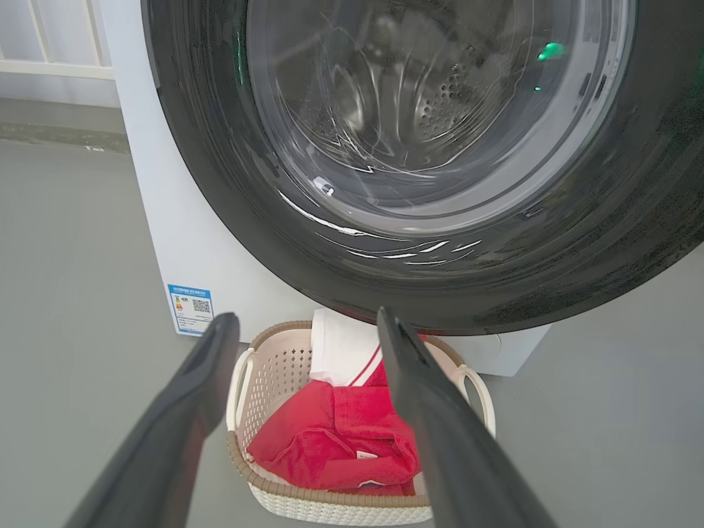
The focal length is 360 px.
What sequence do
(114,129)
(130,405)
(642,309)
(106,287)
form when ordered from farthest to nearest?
(114,129) → (642,309) → (106,287) → (130,405)

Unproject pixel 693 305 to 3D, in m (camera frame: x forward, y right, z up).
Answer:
(0.868, 0.785, -0.095)

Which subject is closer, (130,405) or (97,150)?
(130,405)

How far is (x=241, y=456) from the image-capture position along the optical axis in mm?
351

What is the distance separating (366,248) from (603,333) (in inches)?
23.84

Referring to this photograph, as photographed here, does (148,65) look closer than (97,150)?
Yes

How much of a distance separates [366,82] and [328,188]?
0.393 ft

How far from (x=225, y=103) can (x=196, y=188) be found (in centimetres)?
11.5

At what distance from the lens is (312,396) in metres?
0.475

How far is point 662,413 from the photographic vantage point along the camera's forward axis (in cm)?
61.9

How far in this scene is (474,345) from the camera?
56.9cm

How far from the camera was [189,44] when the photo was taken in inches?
11.63

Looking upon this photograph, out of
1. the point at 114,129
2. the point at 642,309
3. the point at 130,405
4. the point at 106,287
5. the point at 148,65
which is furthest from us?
the point at 114,129

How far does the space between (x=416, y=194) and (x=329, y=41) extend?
0.188 meters

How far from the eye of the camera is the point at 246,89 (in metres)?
0.341

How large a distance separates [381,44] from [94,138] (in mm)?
1111

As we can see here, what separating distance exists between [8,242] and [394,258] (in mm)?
856

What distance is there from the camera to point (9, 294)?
601 millimetres

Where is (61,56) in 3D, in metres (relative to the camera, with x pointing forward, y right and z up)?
(1.024, -0.932, 0.668)

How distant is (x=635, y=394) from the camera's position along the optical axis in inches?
25.29

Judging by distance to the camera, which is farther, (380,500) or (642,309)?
(642,309)

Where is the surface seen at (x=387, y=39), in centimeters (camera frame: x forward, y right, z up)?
(33.8, 3.4, 21.4)

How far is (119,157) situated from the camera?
1075mm
